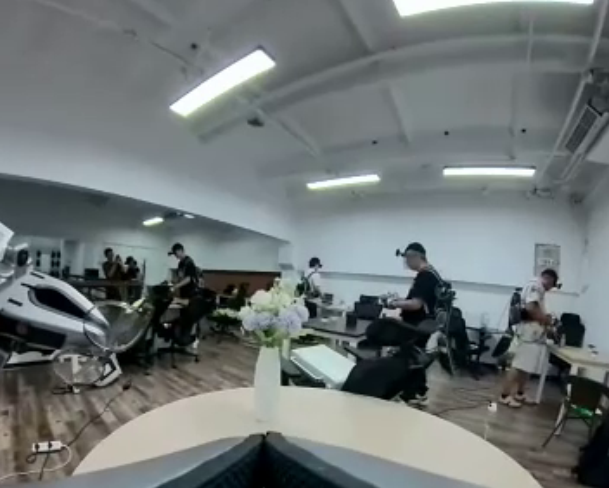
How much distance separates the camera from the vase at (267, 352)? 0.63 m
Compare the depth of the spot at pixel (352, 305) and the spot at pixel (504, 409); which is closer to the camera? the spot at pixel (504, 409)
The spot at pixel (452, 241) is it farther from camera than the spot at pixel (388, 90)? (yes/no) yes
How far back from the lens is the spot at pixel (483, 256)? 3.90 m
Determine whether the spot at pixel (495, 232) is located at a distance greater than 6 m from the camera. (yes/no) no
